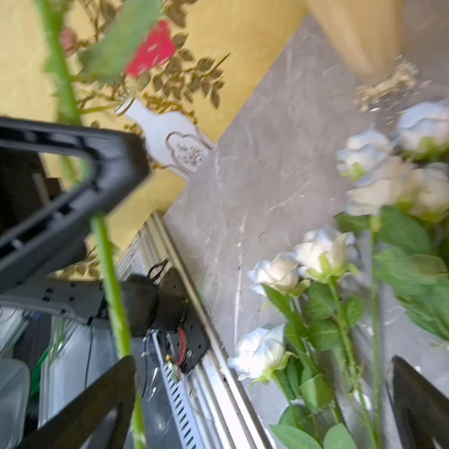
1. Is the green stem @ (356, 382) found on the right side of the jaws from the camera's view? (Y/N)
Y.
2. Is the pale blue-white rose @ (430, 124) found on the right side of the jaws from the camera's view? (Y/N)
Y.
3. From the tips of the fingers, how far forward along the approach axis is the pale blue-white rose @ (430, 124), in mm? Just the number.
240
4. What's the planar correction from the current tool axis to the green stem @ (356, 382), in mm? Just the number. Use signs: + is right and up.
101, -167
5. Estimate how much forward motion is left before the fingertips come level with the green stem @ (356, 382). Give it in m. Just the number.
0.106
